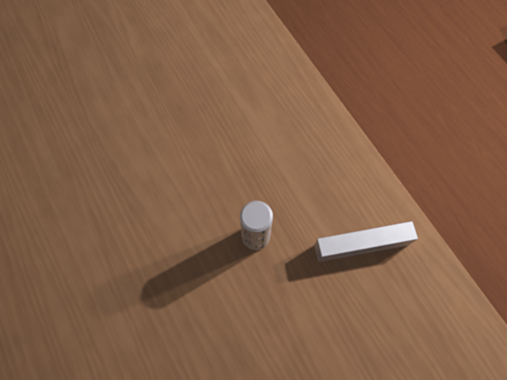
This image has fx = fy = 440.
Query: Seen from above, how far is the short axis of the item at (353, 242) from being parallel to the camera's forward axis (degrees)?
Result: Approximately 11 deg
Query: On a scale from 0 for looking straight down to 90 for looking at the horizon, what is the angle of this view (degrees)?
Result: Approximately 21 deg
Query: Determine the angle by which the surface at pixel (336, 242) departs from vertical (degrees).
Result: Approximately 90 deg
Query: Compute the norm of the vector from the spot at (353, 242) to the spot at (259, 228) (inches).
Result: Approximately 7.4 inches
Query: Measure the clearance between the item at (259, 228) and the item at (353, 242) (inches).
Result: Approximately 3.3 inches
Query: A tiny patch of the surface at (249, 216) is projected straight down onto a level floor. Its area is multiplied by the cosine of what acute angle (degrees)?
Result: Approximately 0 deg
